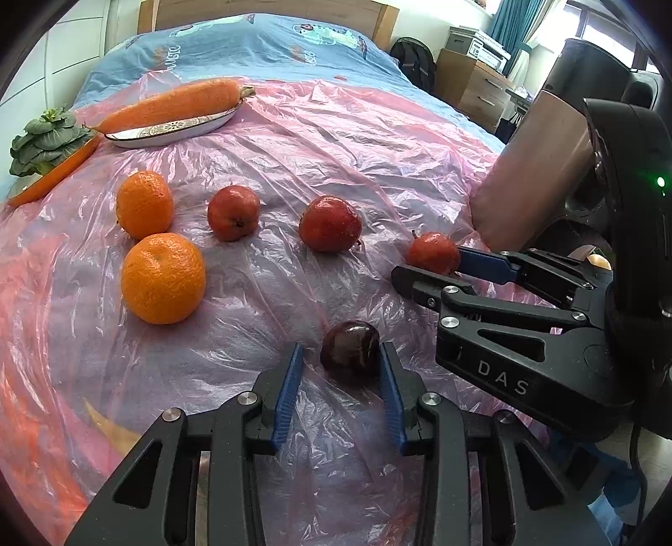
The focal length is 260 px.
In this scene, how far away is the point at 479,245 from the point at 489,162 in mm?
200

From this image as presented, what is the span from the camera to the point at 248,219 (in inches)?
5.28

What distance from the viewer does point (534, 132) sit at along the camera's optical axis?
14.0cm

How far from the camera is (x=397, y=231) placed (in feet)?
0.551

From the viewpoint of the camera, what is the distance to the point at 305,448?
87 mm

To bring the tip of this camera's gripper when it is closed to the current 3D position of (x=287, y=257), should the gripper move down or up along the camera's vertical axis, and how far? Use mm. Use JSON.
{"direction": "up", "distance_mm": 49}

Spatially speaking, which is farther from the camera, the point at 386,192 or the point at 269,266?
the point at 386,192

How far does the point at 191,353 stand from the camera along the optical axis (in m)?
0.099

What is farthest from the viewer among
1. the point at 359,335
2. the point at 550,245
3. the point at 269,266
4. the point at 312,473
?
the point at 550,245

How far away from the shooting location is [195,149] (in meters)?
0.183

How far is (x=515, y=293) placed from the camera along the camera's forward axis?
0.532ft

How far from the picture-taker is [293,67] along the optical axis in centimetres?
56.3

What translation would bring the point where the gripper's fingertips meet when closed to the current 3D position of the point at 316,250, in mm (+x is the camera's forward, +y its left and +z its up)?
(15, 11, 54)

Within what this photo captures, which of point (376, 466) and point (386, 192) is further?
point (386, 192)

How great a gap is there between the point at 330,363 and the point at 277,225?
8.7 cm

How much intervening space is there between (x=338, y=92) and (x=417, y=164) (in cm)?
24.4

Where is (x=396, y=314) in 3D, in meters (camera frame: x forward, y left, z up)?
(0.134, -0.032, -0.016)

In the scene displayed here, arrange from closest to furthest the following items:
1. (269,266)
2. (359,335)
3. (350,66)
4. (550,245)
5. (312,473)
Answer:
1. (312,473)
2. (359,335)
3. (269,266)
4. (550,245)
5. (350,66)

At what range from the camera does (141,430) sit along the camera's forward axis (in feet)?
0.233

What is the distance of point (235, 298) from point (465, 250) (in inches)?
5.66

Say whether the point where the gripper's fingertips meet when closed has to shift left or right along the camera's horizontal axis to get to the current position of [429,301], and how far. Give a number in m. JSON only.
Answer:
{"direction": "right", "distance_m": 0.046}

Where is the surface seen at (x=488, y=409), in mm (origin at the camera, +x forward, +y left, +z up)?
(109, -81, -68)

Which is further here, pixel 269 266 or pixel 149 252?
pixel 269 266

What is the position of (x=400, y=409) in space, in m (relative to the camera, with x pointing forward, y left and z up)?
(0.072, -0.020, -0.039)

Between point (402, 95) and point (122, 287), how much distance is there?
2.640ft

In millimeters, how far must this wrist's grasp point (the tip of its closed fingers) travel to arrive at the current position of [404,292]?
50

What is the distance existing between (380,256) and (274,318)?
0.074 meters
